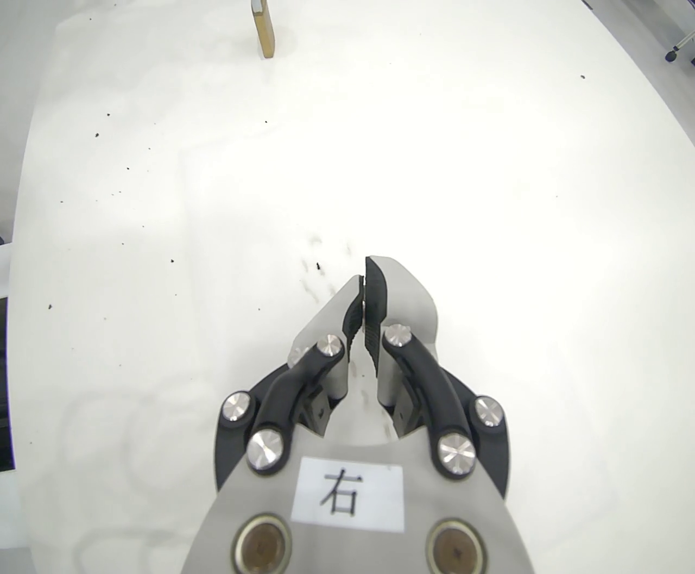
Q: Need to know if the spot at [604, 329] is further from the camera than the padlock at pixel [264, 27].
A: No.
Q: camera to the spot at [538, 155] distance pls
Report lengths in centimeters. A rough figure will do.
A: Around 19 centimeters.
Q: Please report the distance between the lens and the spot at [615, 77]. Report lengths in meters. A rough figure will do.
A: Around 0.22 meters.
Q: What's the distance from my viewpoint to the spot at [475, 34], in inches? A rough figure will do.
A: Around 9 inches.
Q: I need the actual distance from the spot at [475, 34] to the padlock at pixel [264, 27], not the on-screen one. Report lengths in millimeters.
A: Around 189 millimeters.
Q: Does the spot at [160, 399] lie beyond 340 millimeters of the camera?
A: No.
